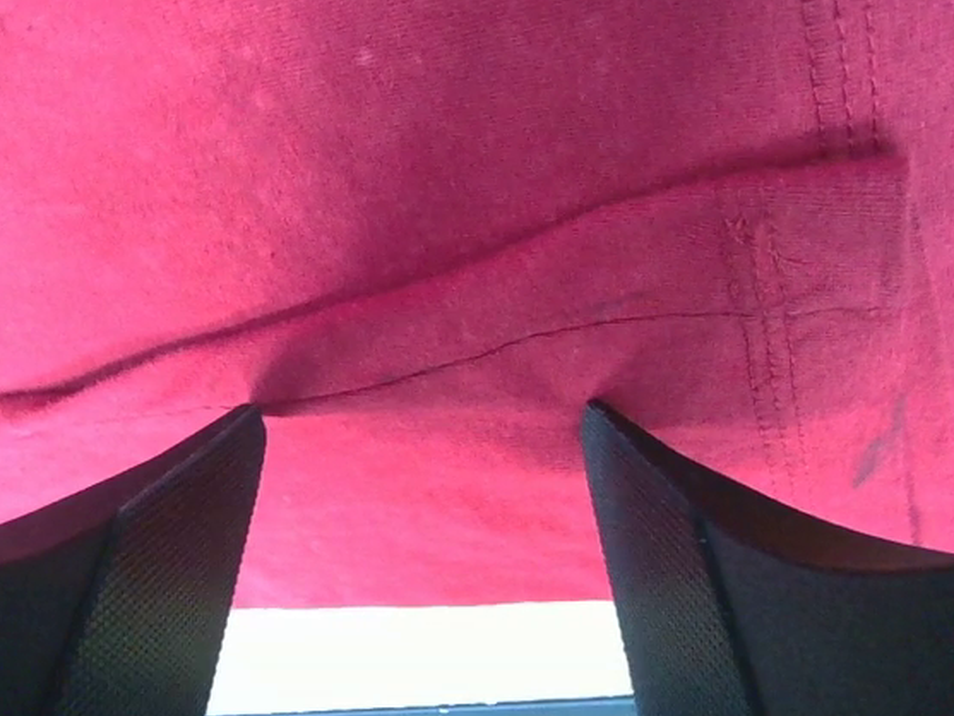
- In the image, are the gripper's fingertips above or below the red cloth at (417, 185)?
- below
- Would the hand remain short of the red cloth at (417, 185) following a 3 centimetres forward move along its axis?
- no
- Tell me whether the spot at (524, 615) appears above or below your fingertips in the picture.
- below
